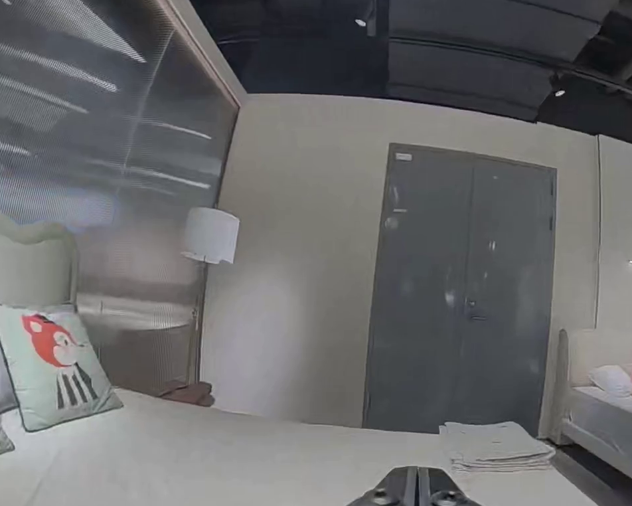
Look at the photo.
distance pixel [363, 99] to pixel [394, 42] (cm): 77.7
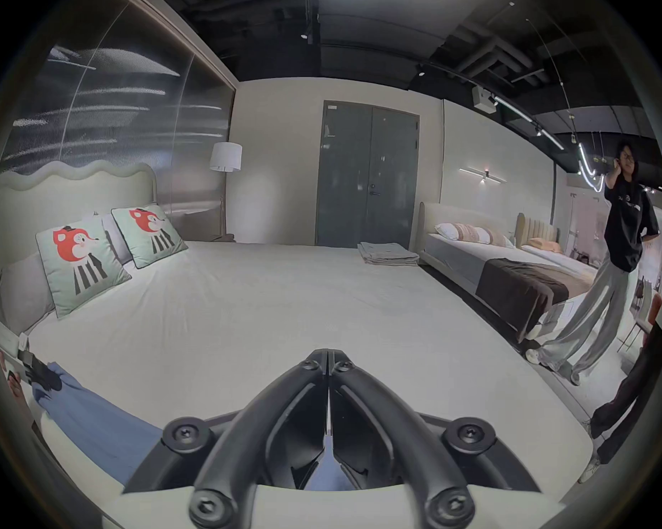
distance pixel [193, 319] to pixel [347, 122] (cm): 300.4
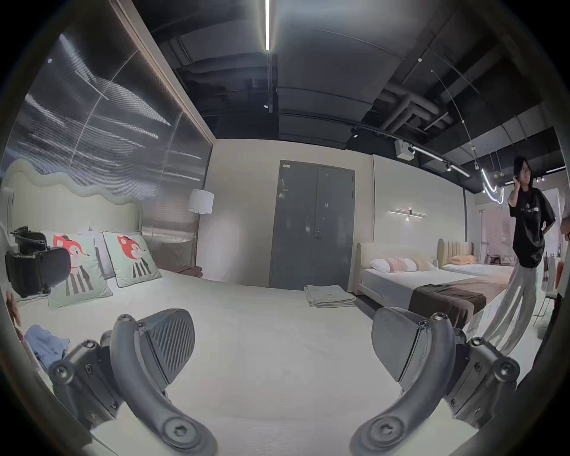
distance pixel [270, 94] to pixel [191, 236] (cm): 246.4
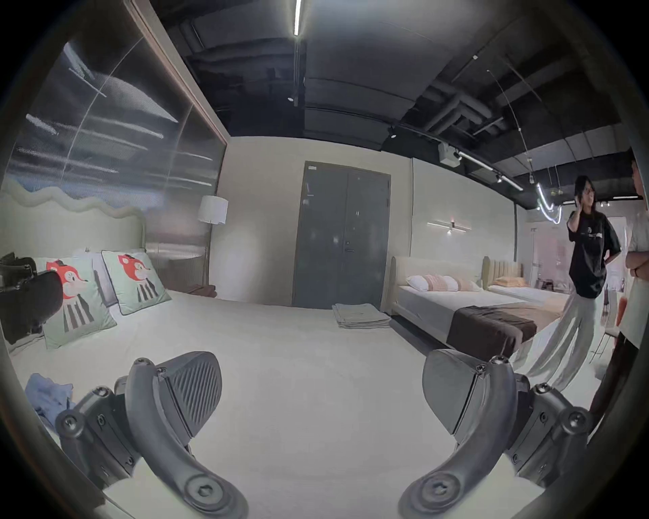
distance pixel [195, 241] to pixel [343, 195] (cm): 230.5
